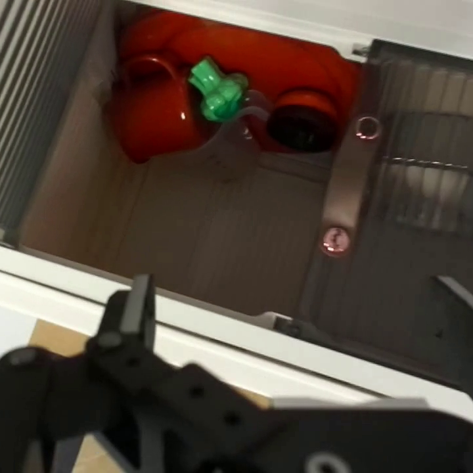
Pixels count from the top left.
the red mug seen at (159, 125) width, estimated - 9.4 cm
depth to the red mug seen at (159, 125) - 47.3 cm
